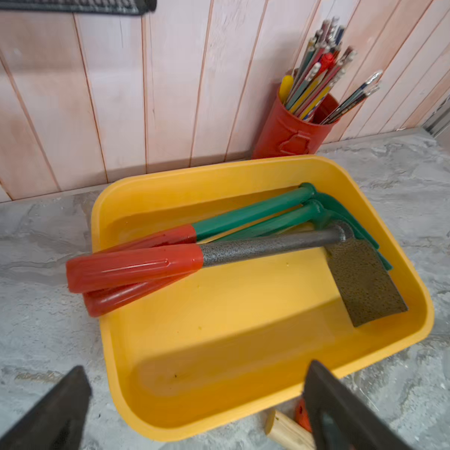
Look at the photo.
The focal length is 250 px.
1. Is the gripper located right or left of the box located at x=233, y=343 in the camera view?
left
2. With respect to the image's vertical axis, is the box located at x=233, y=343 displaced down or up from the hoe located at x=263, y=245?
down
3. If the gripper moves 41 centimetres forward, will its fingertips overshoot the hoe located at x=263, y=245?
yes
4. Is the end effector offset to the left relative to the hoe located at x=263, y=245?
yes
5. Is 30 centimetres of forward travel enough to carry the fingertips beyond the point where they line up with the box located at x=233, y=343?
yes
